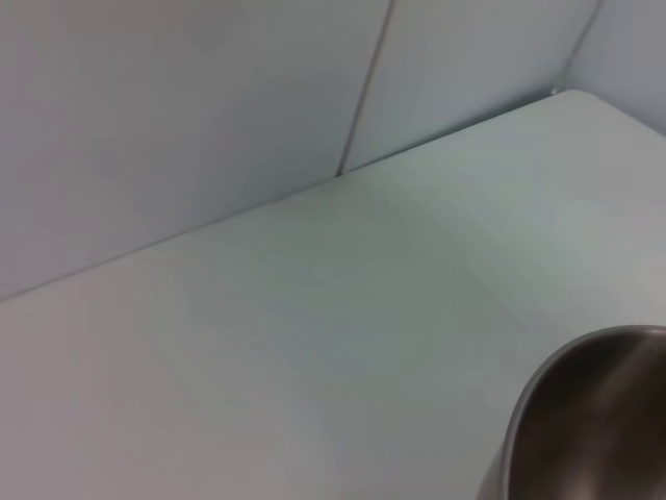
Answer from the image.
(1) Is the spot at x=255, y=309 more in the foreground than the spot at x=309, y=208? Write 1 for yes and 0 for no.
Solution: 1
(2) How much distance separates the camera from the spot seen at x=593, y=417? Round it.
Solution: 12 inches.
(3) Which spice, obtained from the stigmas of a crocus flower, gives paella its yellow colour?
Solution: Saffron
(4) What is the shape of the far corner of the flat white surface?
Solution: The far corner is rounded.
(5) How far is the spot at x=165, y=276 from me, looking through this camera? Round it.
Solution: 14 inches.
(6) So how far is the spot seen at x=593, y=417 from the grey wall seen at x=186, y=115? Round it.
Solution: 10 inches.
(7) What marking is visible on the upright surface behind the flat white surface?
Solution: Thin dark seam lines divide the upright surface into panels.
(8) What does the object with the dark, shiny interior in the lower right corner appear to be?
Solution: It appears to be an open metal container, such as a cup.
